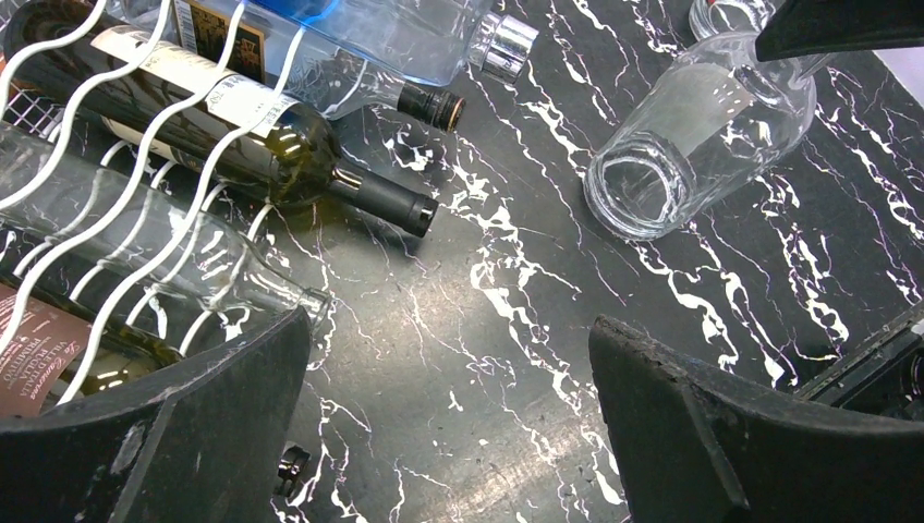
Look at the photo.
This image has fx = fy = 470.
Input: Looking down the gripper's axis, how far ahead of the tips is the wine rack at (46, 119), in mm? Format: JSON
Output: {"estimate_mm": 227}
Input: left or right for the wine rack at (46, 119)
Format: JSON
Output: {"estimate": "left"}
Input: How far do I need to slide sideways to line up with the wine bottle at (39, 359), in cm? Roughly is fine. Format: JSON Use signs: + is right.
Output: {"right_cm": -21}
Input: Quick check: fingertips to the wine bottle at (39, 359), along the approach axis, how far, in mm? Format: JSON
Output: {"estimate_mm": 34}
